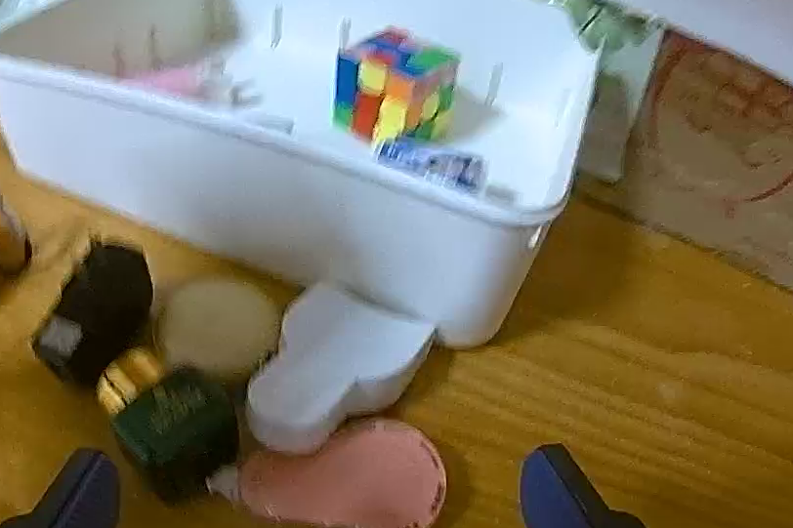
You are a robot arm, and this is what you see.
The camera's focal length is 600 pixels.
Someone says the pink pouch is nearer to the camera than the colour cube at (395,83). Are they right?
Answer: yes
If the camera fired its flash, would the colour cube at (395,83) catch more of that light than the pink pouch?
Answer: no
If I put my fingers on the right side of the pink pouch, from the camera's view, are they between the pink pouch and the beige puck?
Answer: no
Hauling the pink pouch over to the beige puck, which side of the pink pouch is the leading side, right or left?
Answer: left
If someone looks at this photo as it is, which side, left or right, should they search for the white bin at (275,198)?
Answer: left
